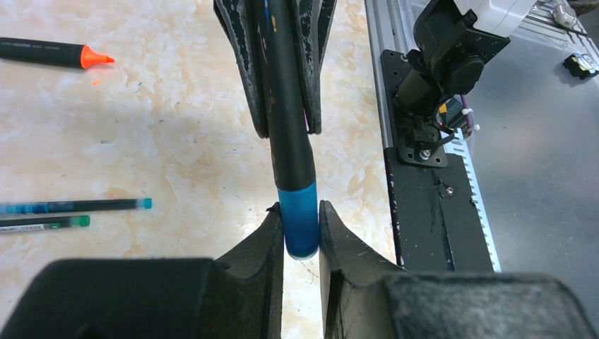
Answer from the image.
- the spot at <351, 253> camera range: 85 millimeters
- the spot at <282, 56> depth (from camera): 104 millimeters
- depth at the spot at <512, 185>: 418 millimeters
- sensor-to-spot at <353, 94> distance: 417 millimeters
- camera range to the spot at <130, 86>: 325 millimeters
